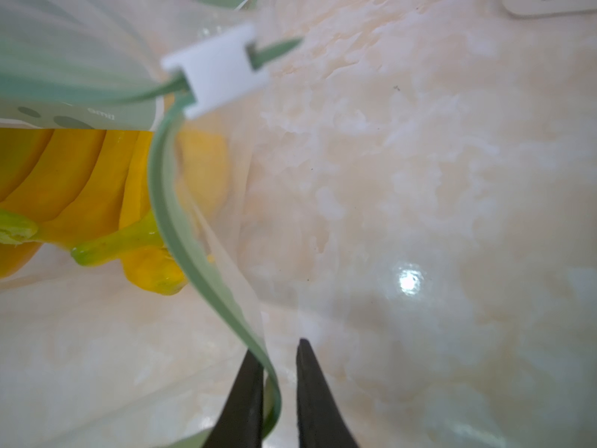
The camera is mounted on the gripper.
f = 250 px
Q1. How far away from the viewer does the spot at (x=336, y=79) sit?
A1. approx. 197 millimetres

Q2. In this picture, how far from the camera is the spot at (x=403, y=211)?
A2. approx. 155 millimetres

Q3. Find the distance between the spot at (x=42, y=384) and the camera.
A3. approx. 206 millimetres

Q4. Is the spot at (x=165, y=341) less than 400 millimetres from the camera? Answer yes or no.
A4. yes

Q5. Tell me how far into the scene the spot at (x=497, y=175) sits, measured from the camera.
A5. approx. 146 millimetres

